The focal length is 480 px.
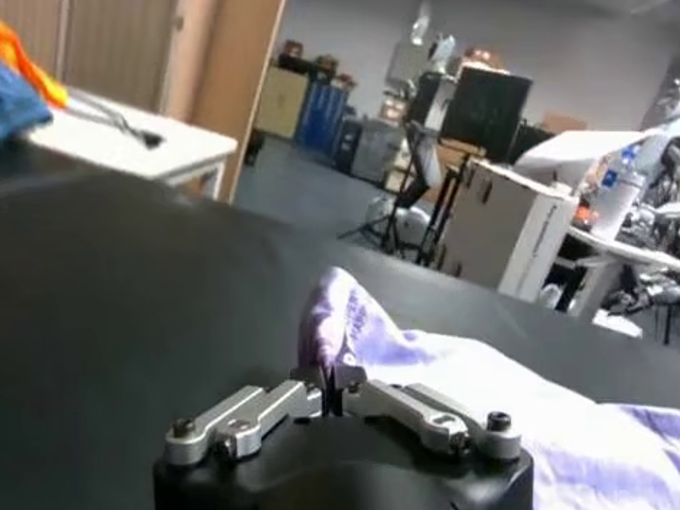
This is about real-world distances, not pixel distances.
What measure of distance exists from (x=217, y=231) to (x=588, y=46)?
22.747 ft

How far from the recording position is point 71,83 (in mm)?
1854

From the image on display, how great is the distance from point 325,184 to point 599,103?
12.084 feet

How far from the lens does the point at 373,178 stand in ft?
20.943

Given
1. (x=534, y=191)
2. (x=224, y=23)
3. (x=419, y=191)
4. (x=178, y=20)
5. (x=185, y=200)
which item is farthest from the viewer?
(x=419, y=191)

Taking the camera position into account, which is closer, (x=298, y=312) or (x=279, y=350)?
(x=279, y=350)

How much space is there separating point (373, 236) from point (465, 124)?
1.815m

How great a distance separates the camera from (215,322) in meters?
0.332

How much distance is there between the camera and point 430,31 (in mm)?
6616

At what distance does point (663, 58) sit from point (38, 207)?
721.7cm

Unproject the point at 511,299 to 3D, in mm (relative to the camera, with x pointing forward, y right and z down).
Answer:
(595, 209, 55)

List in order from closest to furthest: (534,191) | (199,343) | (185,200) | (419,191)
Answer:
(199,343) < (185,200) < (534,191) < (419,191)

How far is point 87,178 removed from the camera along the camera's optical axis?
1.730 feet

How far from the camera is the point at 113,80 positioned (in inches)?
70.77

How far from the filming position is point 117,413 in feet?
0.737

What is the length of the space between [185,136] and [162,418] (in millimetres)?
885

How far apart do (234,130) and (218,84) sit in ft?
0.843

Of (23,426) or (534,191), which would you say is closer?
(23,426)

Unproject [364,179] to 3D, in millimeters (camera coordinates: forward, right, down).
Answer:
(6356, 312, -996)

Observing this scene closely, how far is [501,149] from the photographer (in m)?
2.133

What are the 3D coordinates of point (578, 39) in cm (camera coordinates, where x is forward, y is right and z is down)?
(611.1, 295.8, -268.0)

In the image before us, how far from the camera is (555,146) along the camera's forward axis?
2.784 m

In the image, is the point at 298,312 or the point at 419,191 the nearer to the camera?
the point at 298,312
